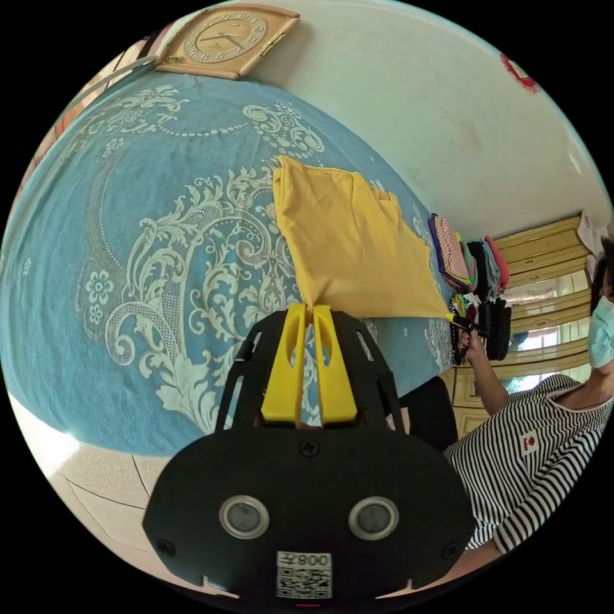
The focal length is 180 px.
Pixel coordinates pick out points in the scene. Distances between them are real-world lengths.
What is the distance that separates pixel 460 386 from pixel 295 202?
2.740 m

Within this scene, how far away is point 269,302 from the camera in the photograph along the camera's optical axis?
0.323 metres

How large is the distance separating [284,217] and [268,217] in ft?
0.108

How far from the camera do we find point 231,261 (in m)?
0.289

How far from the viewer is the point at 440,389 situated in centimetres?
72.8

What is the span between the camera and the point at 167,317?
216 mm

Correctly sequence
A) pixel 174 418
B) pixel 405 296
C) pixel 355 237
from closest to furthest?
pixel 174 418
pixel 355 237
pixel 405 296

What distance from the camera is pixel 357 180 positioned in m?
0.510

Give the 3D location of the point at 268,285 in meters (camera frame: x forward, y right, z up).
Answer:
(0.326, -0.075, 0.051)

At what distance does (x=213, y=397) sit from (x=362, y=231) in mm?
567

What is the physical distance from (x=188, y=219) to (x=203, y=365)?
0.815 ft

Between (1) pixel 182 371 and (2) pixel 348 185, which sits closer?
(1) pixel 182 371

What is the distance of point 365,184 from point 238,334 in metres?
0.630

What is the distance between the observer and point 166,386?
0.655 ft

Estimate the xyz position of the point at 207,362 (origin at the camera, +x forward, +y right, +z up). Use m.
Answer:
(0.241, -0.153, -0.075)

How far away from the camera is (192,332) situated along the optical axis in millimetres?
237

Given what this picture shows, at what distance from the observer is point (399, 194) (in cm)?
85.8

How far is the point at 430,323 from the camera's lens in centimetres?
76.7

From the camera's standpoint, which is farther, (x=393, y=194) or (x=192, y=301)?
(x=393, y=194)

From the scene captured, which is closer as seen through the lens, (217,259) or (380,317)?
(217,259)

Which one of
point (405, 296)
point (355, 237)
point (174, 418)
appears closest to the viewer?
point (174, 418)

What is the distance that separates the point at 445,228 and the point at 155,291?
166.5cm

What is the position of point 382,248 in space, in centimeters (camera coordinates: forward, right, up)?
(56.4, 25.2, 22.1)
